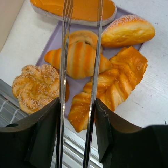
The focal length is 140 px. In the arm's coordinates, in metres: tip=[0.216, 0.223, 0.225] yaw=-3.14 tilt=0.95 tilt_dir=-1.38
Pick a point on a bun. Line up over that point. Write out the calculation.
Bun: at (128, 31)
Spot straight below the gripper: (98, 95)
Offset right in the image: about 0.064 m
Offset up in the image: about 0.133 m
Image right, in the arm's axes = (cos(yaw), sin(yaw)) = (cos(-3.14), sin(-3.14)) = (-1.000, -0.002)
Image up, in the arm's axes = (-sin(yaw), cos(yaw)) = (0.002, -1.000)
Move = offset right * image right + offset up * image up = 0.064 * (-1.000, -0.002) + 0.133 * (0.002, -1.000) = (-0.064, -0.133) m
Goal = tip + move = (0.216, 0.223) + (-0.064, -0.133) = (0.152, 0.090) m
Distance to move = sqrt((-0.064)^2 + (-0.133)^2) = 0.148 m
Lined up to begin with (within 0.02 m)? 0.148 >= 0.02, so no
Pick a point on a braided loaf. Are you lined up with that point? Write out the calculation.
Braided loaf: at (118, 84)
Spot straight below the gripper: (98, 95)
Offset right in the image: about 0.043 m
Offset up in the image: about 0.027 m
Image right, in the arm's axes = (cos(yaw), sin(yaw)) = (cos(-3.14), sin(-3.14)) = (-1.000, -0.002)
Image up, in the arm's axes = (-sin(yaw), cos(yaw)) = (0.002, -1.000)
Move = offset right * image right + offset up * image up = 0.043 * (-1.000, -0.002) + 0.027 * (0.002, -1.000) = (-0.043, -0.027) m
Goal = tip + move = (0.216, 0.223) + (-0.043, -0.027) = (0.173, 0.196) m
Distance to move = sqrt((-0.043)^2 + (-0.027)^2) = 0.051 m
Lined up (within 0.02 m)? 0.051 >= 0.02, so no
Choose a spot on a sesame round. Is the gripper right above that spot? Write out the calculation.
Sesame round: at (35, 87)
Spot straight below the gripper: (98, 95)
Offset right in the image: about -0.147 m
Offset up in the image: about 0.017 m
Image right, in the arm's axes = (cos(yaw), sin(yaw)) = (cos(-3.14), sin(-3.14)) = (-1.000, -0.002)
Image up, in the arm's axes = (-sin(yaw), cos(yaw)) = (0.002, -1.000)
Move = offset right * image right + offset up * image up = -0.147 * (-1.000, -0.002) + 0.017 * (0.002, -1.000) = (0.147, -0.017) m
Goal = tip + move = (0.216, 0.223) + (0.147, -0.017) = (0.363, 0.206) m
Distance to move = sqrt(0.147^2 + (-0.017)^2) = 0.148 m
Lined up (within 0.02 m)? 0.148 >= 0.02, so no
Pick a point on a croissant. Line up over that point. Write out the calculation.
Croissant: at (77, 60)
Spot straight below the gripper: (98, 95)
Offset right in the image: about -0.036 m
Offset up in the image: about 0.073 m
Image right, in the arm's axes = (cos(yaw), sin(yaw)) = (cos(-3.14), sin(-3.14)) = (-1.000, -0.002)
Image up, in the arm's axes = (-sin(yaw), cos(yaw)) = (0.002, -1.000)
Move = offset right * image right + offset up * image up = -0.036 * (-1.000, -0.002) + 0.073 * (0.002, -1.000) = (0.036, -0.073) m
Goal = tip + move = (0.216, 0.223) + (0.036, -0.073) = (0.252, 0.150) m
Distance to move = sqrt(0.036^2 + (-0.073)^2) = 0.081 m
Lined up to begin with (within 0.02 m)? 0.081 >= 0.02, so no
